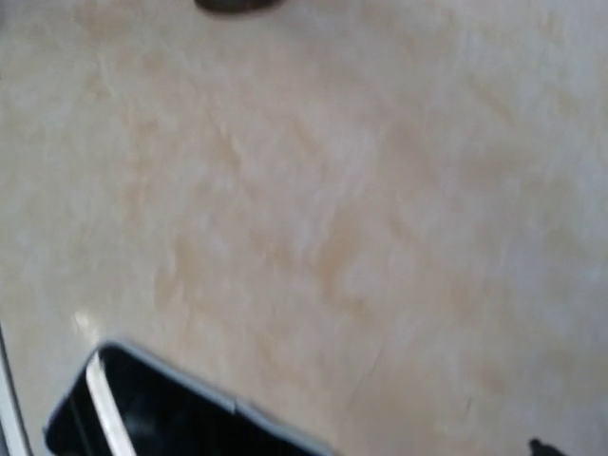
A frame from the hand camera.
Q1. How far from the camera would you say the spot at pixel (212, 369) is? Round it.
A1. Around 26 cm.

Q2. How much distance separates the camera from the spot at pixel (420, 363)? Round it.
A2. Around 25 cm.

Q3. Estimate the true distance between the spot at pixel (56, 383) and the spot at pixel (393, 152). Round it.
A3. Around 26 cm.

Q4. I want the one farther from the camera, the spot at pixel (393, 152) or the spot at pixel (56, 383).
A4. The spot at pixel (393, 152).

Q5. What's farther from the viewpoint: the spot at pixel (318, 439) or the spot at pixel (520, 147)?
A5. The spot at pixel (520, 147).

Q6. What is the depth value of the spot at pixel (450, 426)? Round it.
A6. Around 23 cm.

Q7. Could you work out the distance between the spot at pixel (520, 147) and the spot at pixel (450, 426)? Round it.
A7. Around 19 cm.

